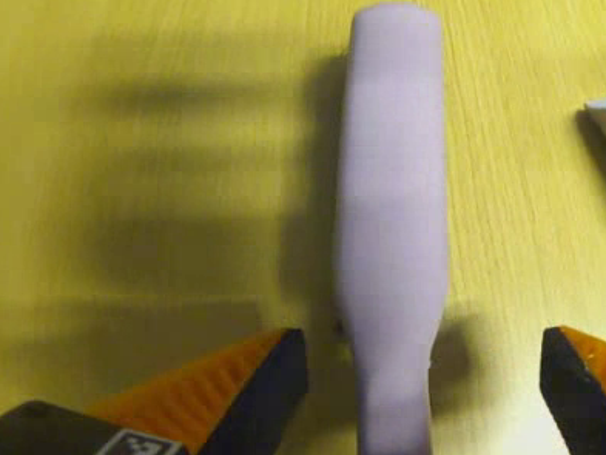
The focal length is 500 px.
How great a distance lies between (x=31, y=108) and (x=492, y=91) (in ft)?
0.806

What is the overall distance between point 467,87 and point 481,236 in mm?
83

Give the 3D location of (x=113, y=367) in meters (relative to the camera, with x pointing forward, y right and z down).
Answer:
(0.195, -0.083, 0.071)

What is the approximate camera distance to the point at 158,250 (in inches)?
8.18

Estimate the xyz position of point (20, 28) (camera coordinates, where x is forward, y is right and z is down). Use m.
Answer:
(0.260, -0.193, -0.126)

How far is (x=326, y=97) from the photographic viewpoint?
0.219 m

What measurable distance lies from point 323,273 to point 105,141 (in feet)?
0.416

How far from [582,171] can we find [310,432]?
172mm

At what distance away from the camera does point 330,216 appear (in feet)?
0.665

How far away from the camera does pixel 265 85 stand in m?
0.224

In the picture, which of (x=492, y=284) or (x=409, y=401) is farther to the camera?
(x=492, y=284)

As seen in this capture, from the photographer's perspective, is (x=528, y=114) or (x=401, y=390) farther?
(x=528, y=114)

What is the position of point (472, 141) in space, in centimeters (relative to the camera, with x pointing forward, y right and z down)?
(20.6, 7.5, -4.3)

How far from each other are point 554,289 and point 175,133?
0.603 feet

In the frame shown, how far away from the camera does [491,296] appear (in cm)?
18.6

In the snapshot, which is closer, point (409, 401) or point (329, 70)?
point (409, 401)

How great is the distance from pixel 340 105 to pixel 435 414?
0.156 m

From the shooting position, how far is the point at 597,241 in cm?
18.4

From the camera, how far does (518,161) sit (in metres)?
0.200

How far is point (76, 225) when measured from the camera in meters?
0.216

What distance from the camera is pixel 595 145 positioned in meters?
0.196
